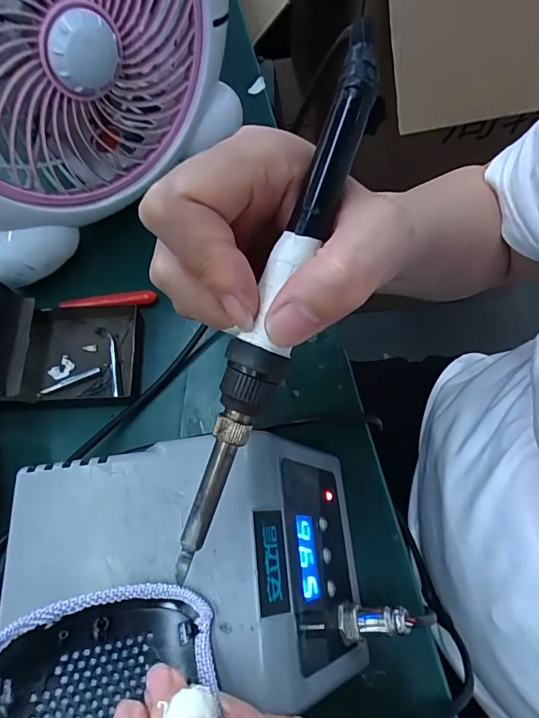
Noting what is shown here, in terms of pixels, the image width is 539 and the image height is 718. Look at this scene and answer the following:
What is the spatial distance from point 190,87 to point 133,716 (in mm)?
363

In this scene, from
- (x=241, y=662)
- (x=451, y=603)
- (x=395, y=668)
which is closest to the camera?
(x=241, y=662)

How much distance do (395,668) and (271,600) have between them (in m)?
0.118

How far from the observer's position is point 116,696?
0.547ft

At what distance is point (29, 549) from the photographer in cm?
20.8

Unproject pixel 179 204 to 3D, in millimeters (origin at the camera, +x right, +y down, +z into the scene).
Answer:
(-26, -45, 136)

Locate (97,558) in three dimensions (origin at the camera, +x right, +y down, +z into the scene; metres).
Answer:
(-0.075, 0.087, 0.201)

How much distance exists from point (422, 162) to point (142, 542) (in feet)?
2.299

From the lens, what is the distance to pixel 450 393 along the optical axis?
433 mm

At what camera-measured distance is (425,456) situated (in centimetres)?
40.4

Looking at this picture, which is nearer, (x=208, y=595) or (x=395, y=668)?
(x=208, y=595)

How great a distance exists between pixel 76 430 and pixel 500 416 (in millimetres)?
308

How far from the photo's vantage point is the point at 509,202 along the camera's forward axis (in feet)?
0.990

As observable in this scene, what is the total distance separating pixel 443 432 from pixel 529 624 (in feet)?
0.481

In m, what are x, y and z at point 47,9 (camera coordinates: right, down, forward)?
(-0.116, -0.183, 0.242)

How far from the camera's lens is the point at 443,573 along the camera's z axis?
34.7cm

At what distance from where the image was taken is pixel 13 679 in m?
0.160

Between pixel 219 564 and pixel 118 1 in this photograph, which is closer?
pixel 219 564

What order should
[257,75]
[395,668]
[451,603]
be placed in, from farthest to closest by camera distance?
[257,75] > [451,603] > [395,668]

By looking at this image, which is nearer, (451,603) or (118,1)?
(118,1)

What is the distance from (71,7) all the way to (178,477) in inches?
10.03

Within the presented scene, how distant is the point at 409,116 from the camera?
0.485m

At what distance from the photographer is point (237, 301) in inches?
5.94
